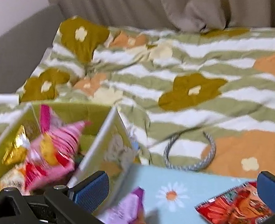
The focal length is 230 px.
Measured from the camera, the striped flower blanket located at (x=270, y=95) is 0.676 metres away.
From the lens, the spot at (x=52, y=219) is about 0.086 metres away.
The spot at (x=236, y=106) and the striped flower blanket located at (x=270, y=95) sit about 0.135 metres from each other.
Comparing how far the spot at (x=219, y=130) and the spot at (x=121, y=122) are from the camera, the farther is the spot at (x=219, y=130).
